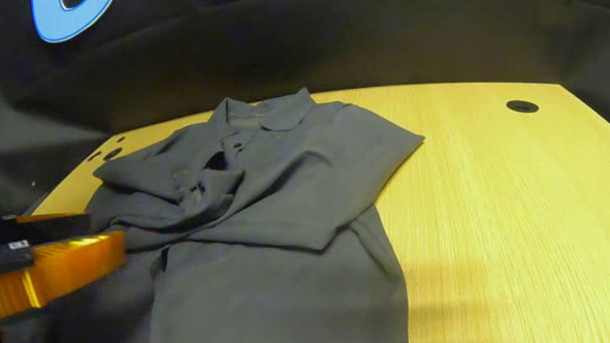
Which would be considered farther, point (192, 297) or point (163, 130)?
point (163, 130)

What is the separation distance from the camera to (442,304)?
0.198 m

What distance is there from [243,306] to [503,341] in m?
0.194

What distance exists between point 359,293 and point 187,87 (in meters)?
0.618

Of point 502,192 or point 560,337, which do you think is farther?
point 502,192

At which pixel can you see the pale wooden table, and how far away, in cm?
(579, 246), 19.7 cm

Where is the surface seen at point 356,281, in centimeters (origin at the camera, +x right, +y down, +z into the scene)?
(3.7, 9.3, 23.4)

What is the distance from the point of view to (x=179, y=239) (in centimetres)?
32.8

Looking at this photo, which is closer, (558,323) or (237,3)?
(558,323)

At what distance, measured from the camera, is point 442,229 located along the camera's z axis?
261 mm

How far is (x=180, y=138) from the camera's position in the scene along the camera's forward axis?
23.98 inches

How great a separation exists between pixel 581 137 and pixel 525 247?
25.7cm

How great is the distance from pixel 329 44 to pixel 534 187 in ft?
1.439

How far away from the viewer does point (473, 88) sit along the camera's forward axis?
0.537m

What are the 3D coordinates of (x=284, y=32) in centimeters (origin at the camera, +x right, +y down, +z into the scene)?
(-5.0, -28.1, 55.1)

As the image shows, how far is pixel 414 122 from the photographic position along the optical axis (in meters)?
0.457

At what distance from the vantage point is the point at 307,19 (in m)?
0.524

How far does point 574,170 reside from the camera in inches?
11.00
